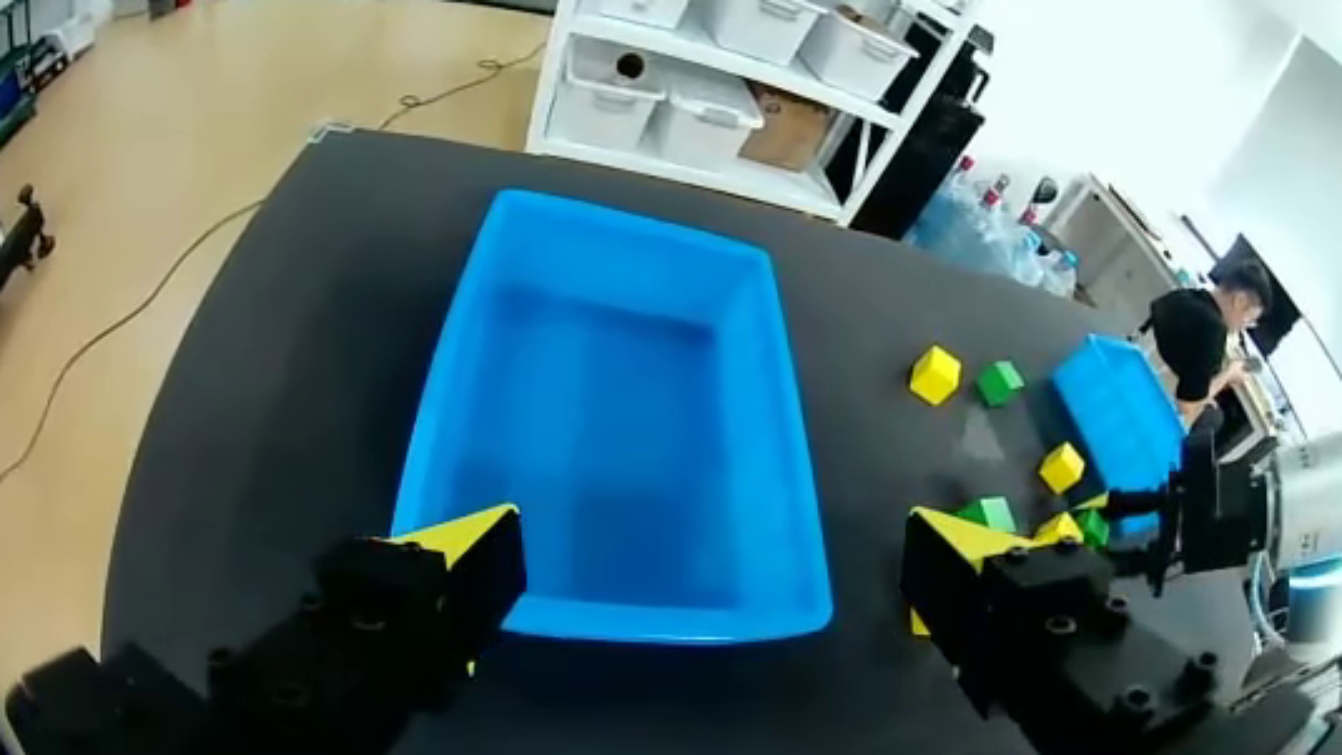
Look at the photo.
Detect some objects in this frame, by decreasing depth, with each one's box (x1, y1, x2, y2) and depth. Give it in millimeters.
- white metal shelf: [542, 123, 840, 221]; 1842 mm
- cardboard box: [740, 83, 833, 171]; 1771 mm
- white plastic storage bin: [655, 68, 763, 171]; 1527 mm
- white plastic storage bin: [552, 38, 665, 150]; 1443 mm
- white plastic storage bin: [800, 10, 916, 100]; 1416 mm
- green cube: [978, 361, 1023, 406]; 434 mm
- large blue plastic bin: [1054, 336, 1184, 492]; 420 mm
- yellow cube: [908, 346, 961, 406]; 399 mm
- yellow cube: [1038, 441, 1084, 494]; 388 mm
- green cube: [956, 497, 1018, 534]; 315 mm
- large blue plastic bin: [391, 191, 833, 645]; 310 mm

